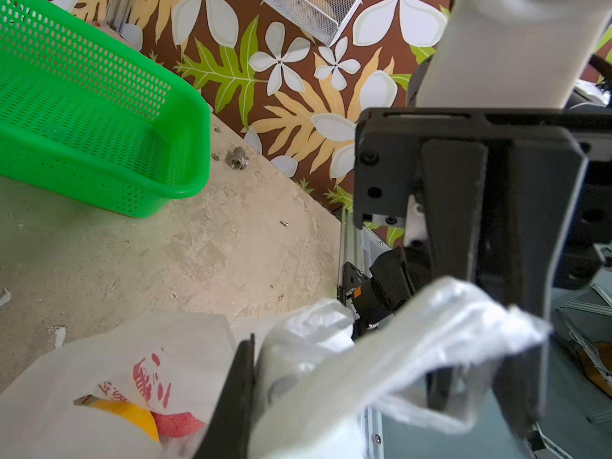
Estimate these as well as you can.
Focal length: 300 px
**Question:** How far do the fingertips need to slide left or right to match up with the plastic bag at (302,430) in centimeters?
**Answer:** right: 0.7 cm

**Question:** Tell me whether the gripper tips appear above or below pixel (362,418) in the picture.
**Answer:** above

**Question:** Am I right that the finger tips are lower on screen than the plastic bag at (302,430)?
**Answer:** no

